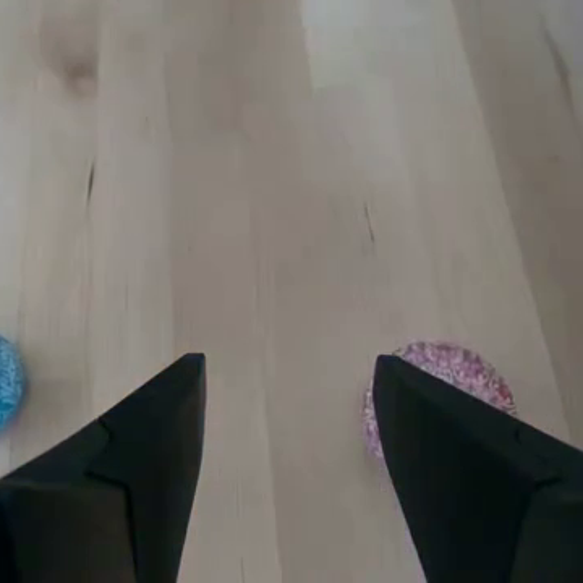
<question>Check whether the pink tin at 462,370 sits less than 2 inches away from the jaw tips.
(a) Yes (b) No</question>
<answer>(b) No</answer>
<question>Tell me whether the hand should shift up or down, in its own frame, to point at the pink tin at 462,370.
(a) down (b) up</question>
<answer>(a) down</answer>
